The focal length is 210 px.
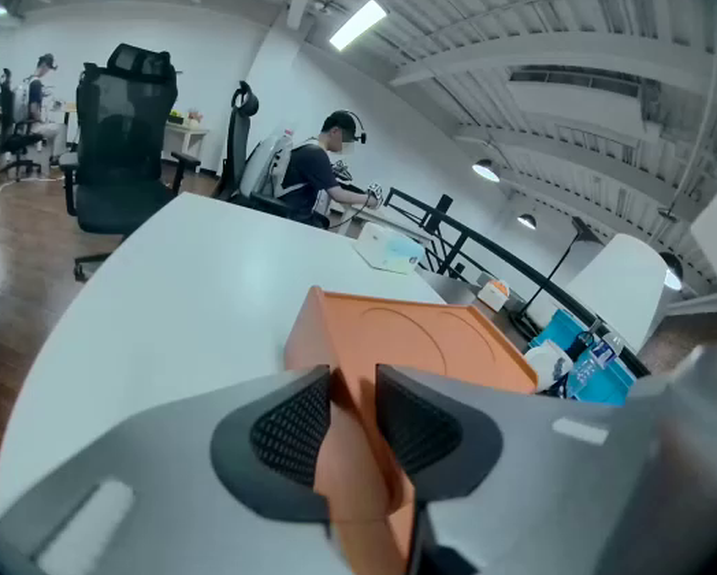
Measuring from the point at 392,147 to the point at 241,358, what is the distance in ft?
13.801

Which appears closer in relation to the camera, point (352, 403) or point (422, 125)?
point (352, 403)

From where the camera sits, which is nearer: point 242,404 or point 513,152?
point 242,404

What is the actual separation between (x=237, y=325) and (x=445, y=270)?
1993 millimetres

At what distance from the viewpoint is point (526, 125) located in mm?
2379

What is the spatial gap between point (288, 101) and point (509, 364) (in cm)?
395.2

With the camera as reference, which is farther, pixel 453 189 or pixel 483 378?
pixel 453 189

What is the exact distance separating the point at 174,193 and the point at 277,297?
122.1 centimetres

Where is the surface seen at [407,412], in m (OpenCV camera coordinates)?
(0.021, 0.053, 0.081)

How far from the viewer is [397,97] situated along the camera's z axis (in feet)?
9.236

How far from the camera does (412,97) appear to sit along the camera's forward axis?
286.8cm

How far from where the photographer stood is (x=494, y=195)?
4705mm

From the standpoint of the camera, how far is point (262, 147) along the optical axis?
3.185 feet

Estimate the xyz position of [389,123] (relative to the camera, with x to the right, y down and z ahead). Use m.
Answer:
(0.583, -2.956, 3.062)

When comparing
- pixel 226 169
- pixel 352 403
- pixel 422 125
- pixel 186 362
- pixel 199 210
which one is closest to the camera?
pixel 352 403

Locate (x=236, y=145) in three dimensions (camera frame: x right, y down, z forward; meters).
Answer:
(-0.668, -0.758, 0.863)

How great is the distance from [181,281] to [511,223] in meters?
6.681

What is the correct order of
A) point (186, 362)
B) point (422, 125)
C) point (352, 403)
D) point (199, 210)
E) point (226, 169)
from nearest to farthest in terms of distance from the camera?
point (352, 403)
point (186, 362)
point (199, 210)
point (226, 169)
point (422, 125)

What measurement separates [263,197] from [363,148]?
2.988 meters

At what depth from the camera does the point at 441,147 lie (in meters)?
3.582

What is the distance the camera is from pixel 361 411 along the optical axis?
10.1 cm

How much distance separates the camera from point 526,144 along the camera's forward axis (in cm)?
257.6

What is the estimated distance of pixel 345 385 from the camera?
0.108 m
